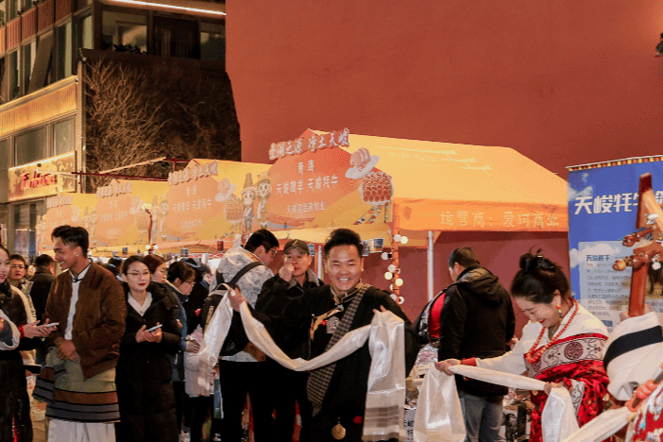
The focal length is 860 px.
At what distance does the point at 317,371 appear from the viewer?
513 cm

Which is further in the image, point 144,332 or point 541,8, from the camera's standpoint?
point 541,8

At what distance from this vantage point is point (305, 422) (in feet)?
18.2

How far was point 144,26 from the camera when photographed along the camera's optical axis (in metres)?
23.9

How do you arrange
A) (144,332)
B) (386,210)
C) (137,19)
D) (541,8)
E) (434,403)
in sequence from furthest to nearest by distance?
(137,19), (541,8), (386,210), (144,332), (434,403)

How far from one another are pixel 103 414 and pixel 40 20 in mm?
22566

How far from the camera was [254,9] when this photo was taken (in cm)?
1465

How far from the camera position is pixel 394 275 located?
24.3 ft

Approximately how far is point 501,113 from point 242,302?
5.42 m

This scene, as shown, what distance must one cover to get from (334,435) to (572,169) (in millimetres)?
4191

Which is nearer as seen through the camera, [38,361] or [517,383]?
[517,383]

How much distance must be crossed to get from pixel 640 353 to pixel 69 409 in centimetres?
406

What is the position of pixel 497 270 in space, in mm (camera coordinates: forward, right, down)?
(10057, 1818, 571)

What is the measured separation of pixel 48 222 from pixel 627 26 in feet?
30.8

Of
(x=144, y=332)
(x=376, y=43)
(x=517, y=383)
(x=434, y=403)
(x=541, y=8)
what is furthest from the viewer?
(x=376, y=43)

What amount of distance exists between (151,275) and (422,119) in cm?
487

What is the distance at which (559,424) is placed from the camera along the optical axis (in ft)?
13.6

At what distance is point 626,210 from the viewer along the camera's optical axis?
25.1 ft

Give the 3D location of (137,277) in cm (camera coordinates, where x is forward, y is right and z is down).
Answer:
(640, -148, 43)

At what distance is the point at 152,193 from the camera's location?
455 inches

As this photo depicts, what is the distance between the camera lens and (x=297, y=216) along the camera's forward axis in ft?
26.6

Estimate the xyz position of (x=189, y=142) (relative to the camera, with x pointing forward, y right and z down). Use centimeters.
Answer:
(2363, -395, -218)

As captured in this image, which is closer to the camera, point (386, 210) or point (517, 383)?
point (517, 383)
